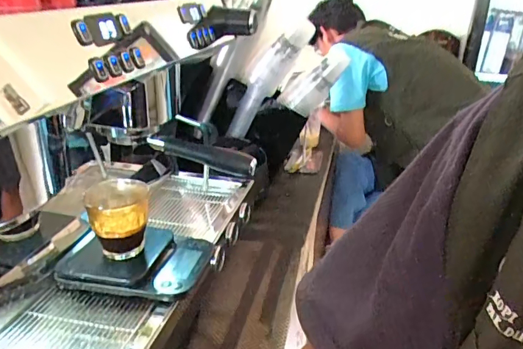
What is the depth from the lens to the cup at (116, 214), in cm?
59.1
